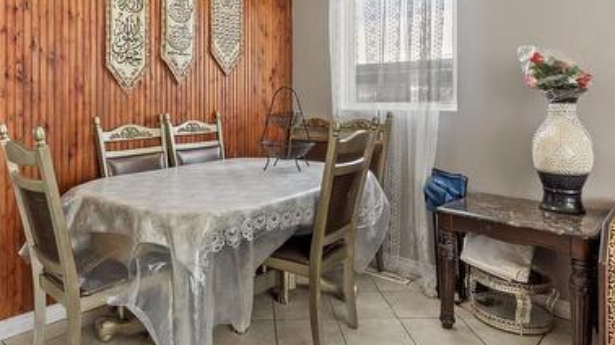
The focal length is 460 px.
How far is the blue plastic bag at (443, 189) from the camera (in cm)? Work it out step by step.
Edges: (423, 189), (467, 189)
Real span: about 26.4 cm
Span in the image = 467 - 423 = 44 px
Distance = focal length * real span / span in the image = 460 * 26.4 / 44 = 276.0 cm
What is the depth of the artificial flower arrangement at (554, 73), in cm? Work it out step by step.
Edges: (517, 52), (588, 88)
Real span: about 38.8 cm
Span in the image = sqrt((588 - 517)^2 + (88 - 52)^2) = 80 px
Distance = focal length * real span / span in the image = 460 * 38.8 / 80 = 223.1 cm
